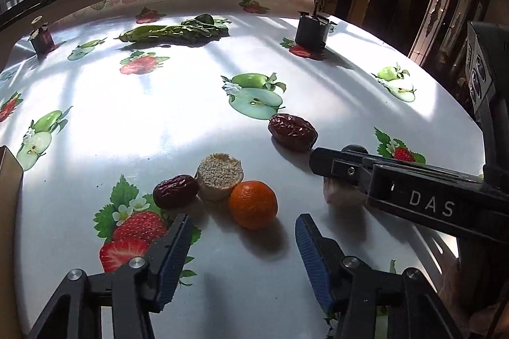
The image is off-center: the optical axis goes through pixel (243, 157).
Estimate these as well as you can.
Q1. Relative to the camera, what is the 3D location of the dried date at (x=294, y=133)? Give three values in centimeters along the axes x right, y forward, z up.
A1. (4.2, 18.2, 2.2)

